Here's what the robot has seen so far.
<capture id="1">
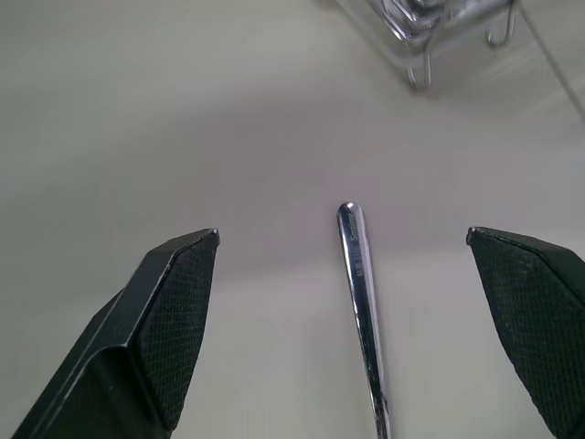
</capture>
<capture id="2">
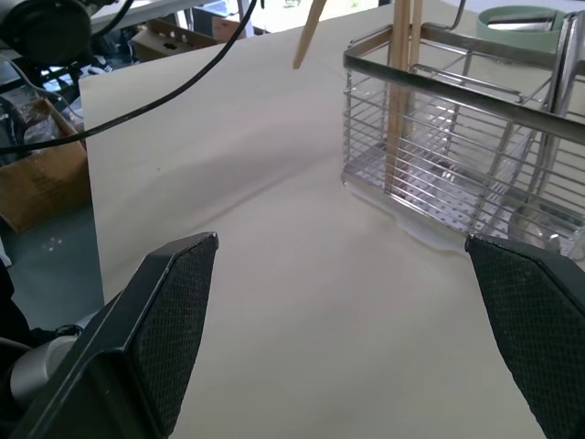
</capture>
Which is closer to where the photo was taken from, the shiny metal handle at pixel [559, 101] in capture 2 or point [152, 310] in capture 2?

Point [152, 310] in capture 2.

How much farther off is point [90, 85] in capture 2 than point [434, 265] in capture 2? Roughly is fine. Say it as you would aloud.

Thirty-three centimetres.

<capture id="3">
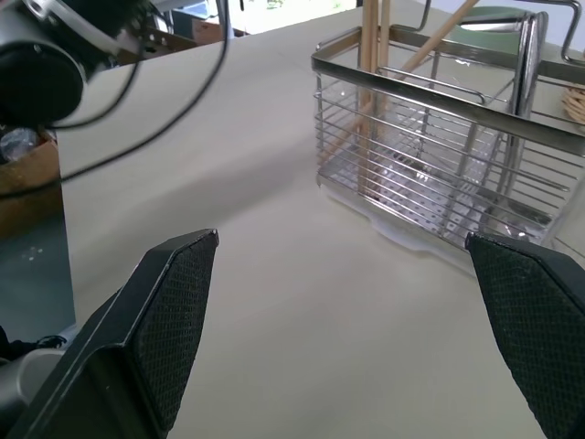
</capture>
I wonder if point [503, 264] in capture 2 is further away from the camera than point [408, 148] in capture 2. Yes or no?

No.

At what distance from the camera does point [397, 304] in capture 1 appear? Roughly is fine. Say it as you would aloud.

Fifteen centimetres.

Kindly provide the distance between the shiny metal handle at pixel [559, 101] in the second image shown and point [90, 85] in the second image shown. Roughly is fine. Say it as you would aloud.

Sixty-six centimetres.

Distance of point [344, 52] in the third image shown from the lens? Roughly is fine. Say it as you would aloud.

Thirty centimetres.

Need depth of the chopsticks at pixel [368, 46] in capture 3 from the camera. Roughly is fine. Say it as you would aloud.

Thirty centimetres.

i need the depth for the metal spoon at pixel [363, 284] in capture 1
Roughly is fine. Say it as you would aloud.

Sixteen centimetres.

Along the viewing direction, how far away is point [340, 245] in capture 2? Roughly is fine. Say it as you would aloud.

Thirty-one centimetres.

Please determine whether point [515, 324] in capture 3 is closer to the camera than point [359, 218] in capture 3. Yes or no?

Yes.

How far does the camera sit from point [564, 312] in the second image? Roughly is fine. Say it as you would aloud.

Six centimetres.

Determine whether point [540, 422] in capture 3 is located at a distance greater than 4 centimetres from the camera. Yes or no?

Yes.

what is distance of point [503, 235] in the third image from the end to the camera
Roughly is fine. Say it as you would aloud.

Nine centimetres.

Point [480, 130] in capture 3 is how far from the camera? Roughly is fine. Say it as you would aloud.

Twenty-four centimetres.

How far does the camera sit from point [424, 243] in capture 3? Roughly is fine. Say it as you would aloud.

Thirty centimetres.

